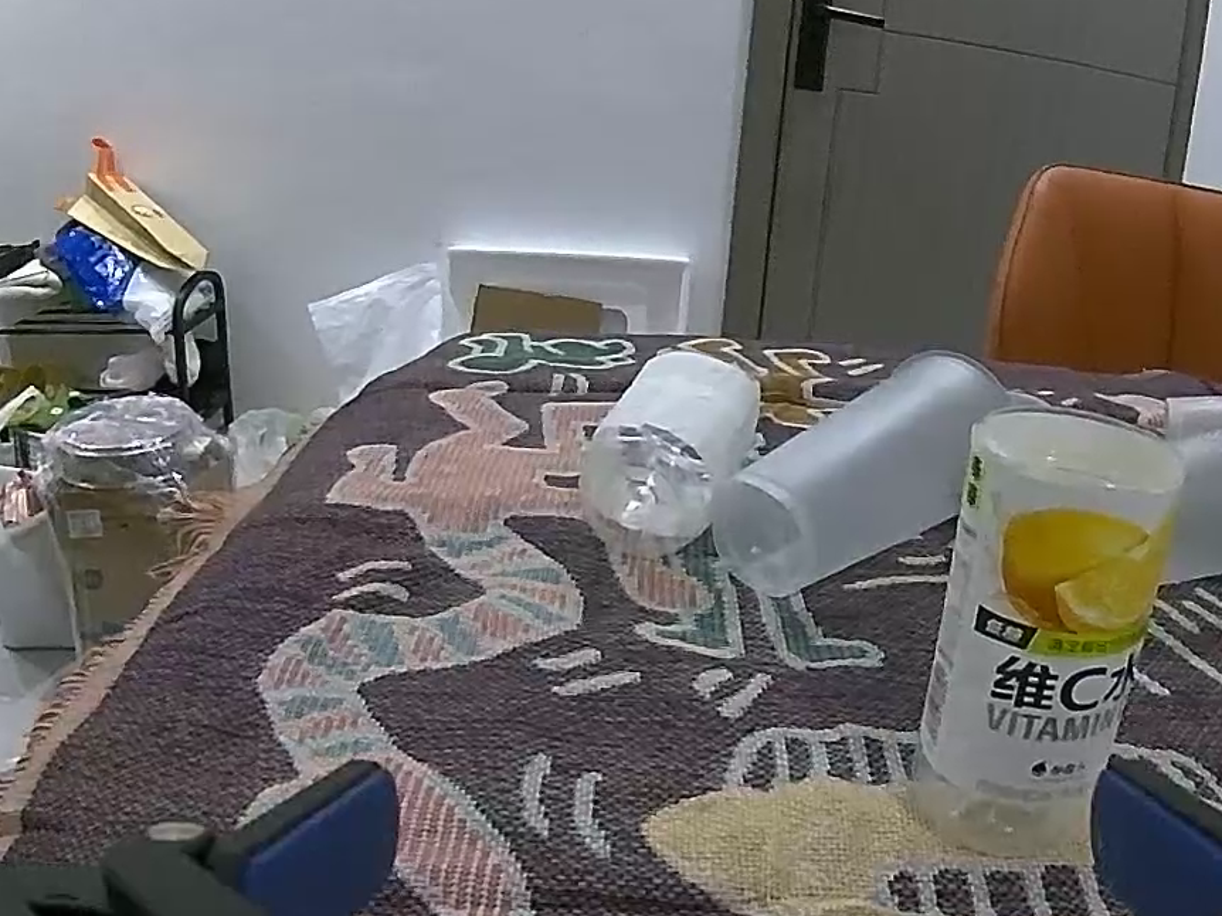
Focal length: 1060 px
Measured across, the lemon-label bottle at pixel <1071, 501> comes to 2.2 inches.
The distance from the camera to the patterned cloth at pixel <654, 827> is 12.2 inches.
The patterned cloth at pixel <654, 827> lies at a distance from the lemon-label bottle at pixel <1071, 501> of about 6.1 inches.
